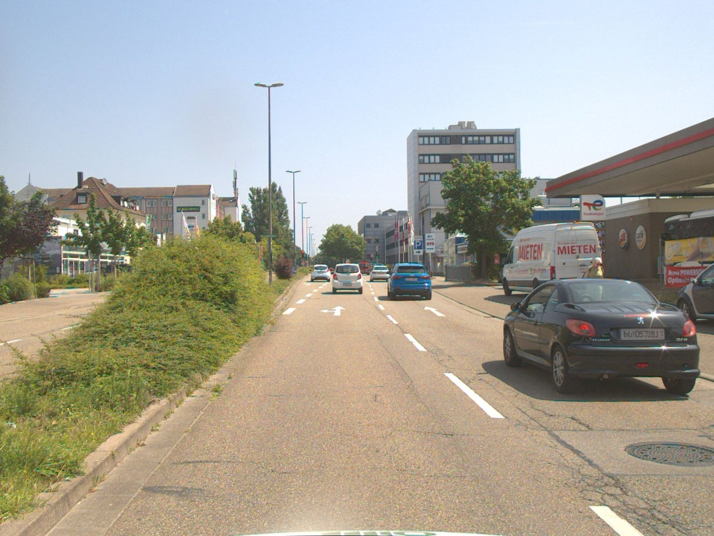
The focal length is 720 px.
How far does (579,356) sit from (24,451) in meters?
6.24

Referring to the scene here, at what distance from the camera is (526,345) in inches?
420

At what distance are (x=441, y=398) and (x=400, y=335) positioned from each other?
7394 mm

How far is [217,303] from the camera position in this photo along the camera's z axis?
11842 millimetres

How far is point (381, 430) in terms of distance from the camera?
670cm

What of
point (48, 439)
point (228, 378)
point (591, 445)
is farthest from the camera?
point (228, 378)

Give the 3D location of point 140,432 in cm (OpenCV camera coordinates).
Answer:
(-184, 133, 610)

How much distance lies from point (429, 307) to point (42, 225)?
17.7 m

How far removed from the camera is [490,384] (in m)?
9.47

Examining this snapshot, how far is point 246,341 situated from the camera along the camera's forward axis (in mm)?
13781

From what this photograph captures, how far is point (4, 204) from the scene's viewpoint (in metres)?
29.5

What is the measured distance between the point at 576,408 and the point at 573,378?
2.45 feet

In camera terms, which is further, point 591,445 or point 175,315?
point 175,315

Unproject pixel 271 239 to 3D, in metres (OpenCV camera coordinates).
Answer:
(-4.39, -1.40, 36.80)

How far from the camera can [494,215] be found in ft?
157

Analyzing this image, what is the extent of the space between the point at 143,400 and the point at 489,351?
756 cm

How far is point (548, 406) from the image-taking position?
26.0ft

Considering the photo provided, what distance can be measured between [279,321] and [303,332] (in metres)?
3.14

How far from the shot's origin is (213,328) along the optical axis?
10378 millimetres

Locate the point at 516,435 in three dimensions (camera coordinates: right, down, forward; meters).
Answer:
(1.45, 1.44, 6.59)

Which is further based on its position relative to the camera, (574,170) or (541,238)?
(574,170)

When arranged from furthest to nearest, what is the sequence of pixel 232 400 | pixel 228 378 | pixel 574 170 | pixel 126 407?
pixel 574 170, pixel 228 378, pixel 232 400, pixel 126 407
